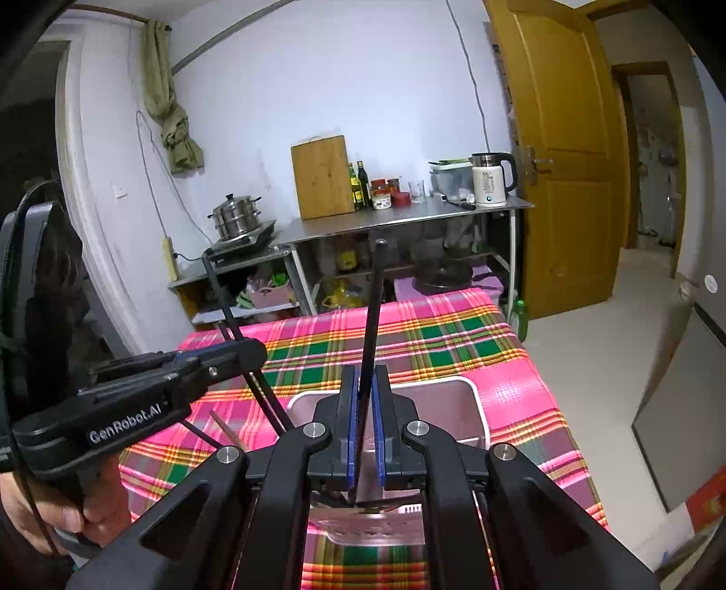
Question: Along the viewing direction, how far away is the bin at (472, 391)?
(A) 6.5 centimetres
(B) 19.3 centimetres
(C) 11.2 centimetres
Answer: B

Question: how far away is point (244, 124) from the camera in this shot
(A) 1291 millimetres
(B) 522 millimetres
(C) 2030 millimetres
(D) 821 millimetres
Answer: A

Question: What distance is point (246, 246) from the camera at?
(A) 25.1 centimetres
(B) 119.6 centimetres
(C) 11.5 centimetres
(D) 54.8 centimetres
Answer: B

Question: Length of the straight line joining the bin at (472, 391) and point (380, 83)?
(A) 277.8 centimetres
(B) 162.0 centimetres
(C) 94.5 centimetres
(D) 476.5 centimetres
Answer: B

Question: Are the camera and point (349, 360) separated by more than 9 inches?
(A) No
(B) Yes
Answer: B

